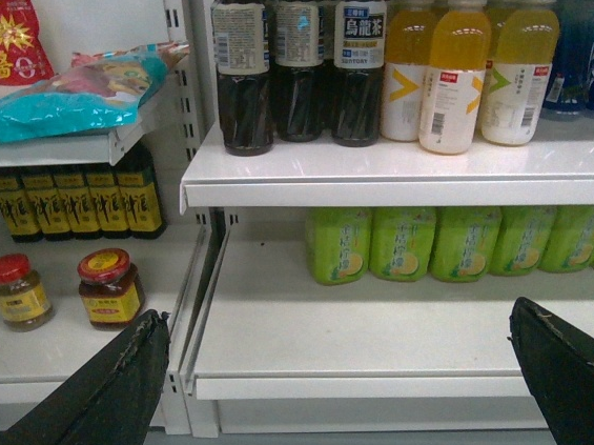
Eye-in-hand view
Of the surface at column 63, row 108 and the surface at column 397, row 277, which lies nearer to the camera? Reply in plain English.
Should be the surface at column 63, row 108.
From this vantage point, how far off is the surface at column 105, row 265 (m)? Reply in plain English.
Roughly 0.602 metres.
How far is the surface at column 127, row 291 from where the picture was taken (m)? Reply in plain English.
It's 0.618 metres away.
Taking depth into account, what's the distance between the surface at column 581, row 220 and the surface at column 63, row 108 (m)? Reply in plain English.
That's roughly 0.758 metres.
Is the surface at column 420, row 14 farther from the camera than the surface at column 442, row 275? True or false?
False
How far from the camera would you say the surface at column 581, row 220 is (m)? Reply in plain English.
0.687 metres from the camera.
In three-dimensional space, how far apart are the surface at column 442, row 275 and the surface at column 127, row 291 (m)? Reply in plain English.
About 0.505 metres, straight-line.
